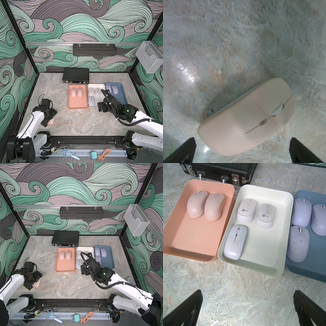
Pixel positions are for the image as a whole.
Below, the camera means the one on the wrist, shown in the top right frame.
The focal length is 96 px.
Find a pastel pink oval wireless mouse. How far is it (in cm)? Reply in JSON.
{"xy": [247, 118], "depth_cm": 9.5}
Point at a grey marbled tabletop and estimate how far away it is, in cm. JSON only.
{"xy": [166, 51], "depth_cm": 8.5}
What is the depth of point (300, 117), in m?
0.13
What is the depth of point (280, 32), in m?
0.09
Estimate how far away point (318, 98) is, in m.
0.12
